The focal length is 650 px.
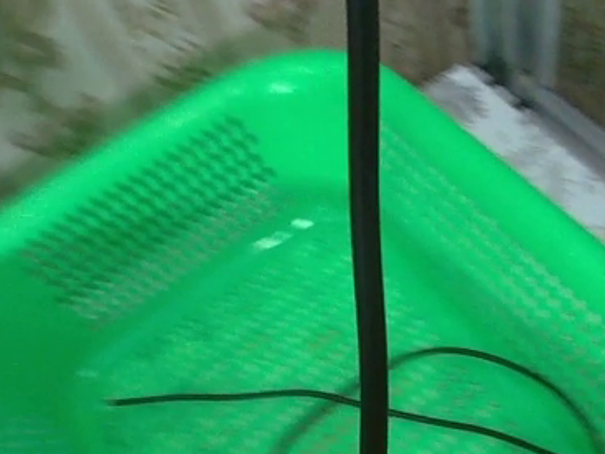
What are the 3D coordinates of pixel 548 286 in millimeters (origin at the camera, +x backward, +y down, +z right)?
(-249, 24, 98)

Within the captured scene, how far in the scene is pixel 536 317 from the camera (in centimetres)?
26.7

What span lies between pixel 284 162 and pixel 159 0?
0.104 metres

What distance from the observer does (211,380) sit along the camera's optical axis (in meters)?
0.346

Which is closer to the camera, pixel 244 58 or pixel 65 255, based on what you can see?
pixel 65 255

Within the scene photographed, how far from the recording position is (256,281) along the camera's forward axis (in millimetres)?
375

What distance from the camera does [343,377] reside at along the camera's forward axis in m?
0.326

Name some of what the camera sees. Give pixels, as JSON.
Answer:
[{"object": "black cable", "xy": [361, 116]}]

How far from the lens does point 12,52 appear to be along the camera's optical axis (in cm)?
32.1

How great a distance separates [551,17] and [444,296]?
0.219 m

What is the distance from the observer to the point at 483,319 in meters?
0.308

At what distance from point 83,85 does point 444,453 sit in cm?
25.8

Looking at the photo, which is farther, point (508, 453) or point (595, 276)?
point (508, 453)

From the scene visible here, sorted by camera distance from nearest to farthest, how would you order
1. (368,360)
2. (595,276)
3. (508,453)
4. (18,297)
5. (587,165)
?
(368,360)
(595,276)
(508,453)
(18,297)
(587,165)

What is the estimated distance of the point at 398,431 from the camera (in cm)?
30.1

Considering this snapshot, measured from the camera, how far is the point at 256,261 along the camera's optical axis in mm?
382

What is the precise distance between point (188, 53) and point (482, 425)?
248mm

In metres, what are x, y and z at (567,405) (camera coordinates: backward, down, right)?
(-0.271, 0.079, 0.117)
